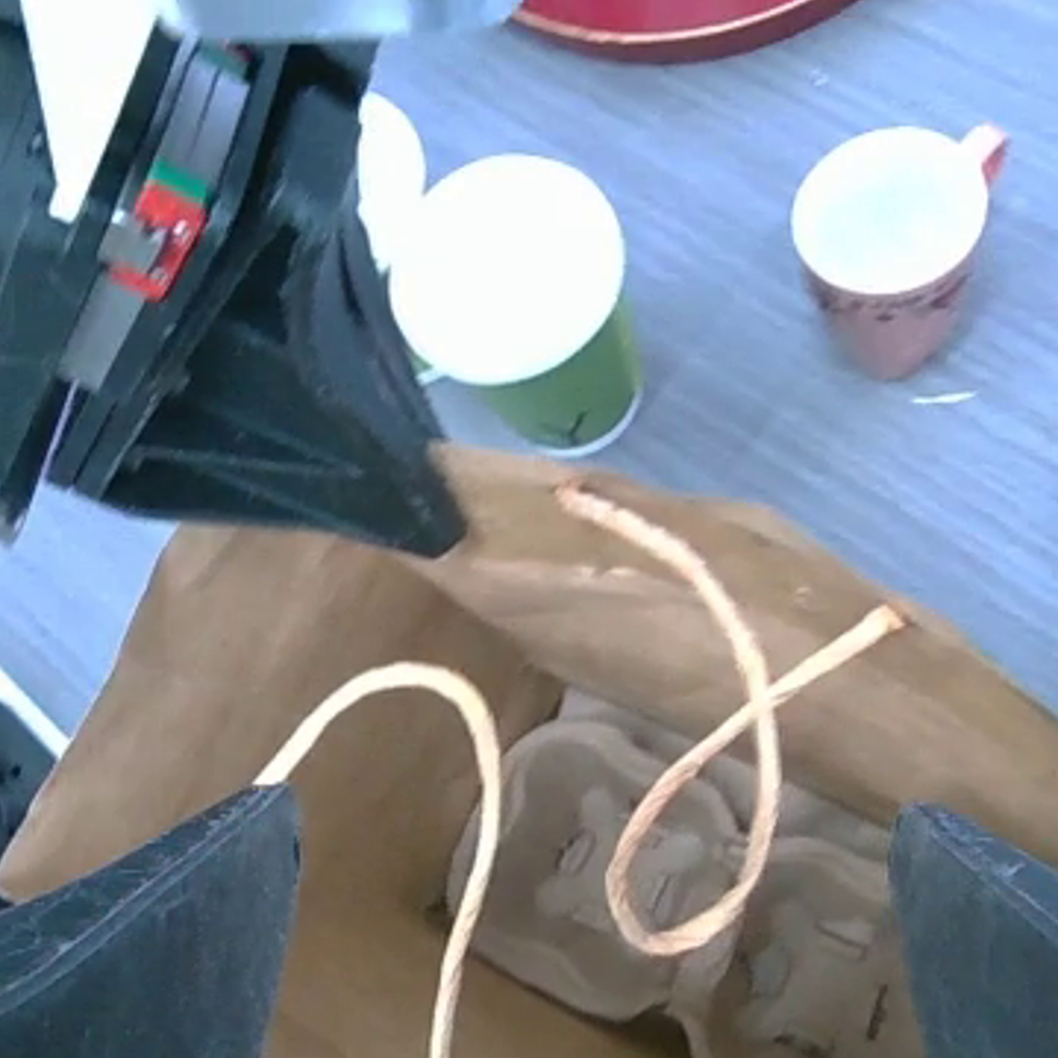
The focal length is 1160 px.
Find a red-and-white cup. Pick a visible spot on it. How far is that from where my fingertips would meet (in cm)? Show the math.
Where the fingertips would meet: pixel (588, 834), depth: about 14.9 cm
Red-and-white cup: pixel (889, 213), depth: about 42.8 cm
Forward = object depth - fingertip depth = 42.8 - 14.9 = 27.9 cm
Right of the fingertips: about 10.7 cm
Down from the fingertips: about -19.8 cm
Distance = sqrt(forward^2 + right^2 + down^2) = sqrt(27.9^2 + 10.7^2 + (-19.8)^2) = 35.8 cm
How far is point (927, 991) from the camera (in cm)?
13.5
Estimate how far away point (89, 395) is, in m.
0.20
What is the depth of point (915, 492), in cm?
48.9
